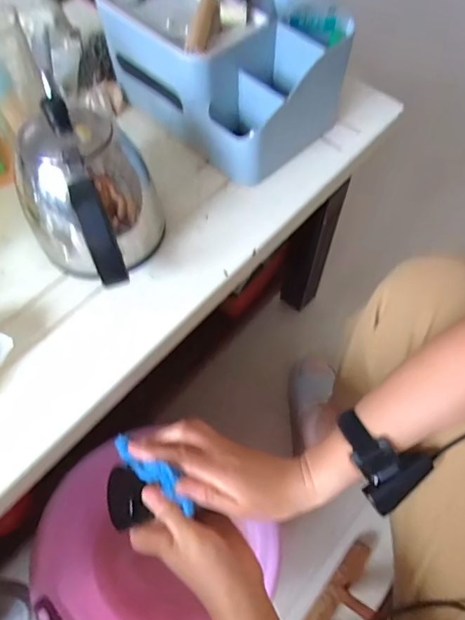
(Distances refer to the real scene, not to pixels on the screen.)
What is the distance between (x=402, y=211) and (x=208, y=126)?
4.229 feet

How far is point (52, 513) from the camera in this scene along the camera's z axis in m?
0.68

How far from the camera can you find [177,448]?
38.8 cm

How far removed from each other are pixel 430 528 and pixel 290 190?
0.43 meters

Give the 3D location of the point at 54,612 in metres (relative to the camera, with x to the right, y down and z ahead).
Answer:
(-0.249, 0.427, 0.569)

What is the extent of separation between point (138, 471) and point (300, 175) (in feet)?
1.36

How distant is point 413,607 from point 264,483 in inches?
8.05

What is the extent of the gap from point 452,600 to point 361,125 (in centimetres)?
55.1

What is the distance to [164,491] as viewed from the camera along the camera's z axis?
1.191 ft

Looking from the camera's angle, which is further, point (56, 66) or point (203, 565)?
point (56, 66)

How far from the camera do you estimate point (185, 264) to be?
493 millimetres

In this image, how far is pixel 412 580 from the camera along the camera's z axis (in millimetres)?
376

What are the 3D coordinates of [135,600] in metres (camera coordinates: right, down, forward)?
(-0.174, 0.523, 0.722)

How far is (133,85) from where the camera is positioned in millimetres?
565

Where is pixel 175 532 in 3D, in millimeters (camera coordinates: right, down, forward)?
(-49, 193, 351)

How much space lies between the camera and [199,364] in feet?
3.36

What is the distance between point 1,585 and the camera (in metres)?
0.61

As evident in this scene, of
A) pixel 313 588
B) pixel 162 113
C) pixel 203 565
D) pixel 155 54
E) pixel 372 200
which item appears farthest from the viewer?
pixel 372 200

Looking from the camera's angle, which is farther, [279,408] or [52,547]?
[279,408]

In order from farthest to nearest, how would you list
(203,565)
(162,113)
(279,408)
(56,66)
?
1. (279,408)
2. (56,66)
3. (162,113)
4. (203,565)

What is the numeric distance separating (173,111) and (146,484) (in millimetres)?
418

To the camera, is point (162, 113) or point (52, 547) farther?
point (52, 547)

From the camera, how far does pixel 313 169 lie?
1.882 ft
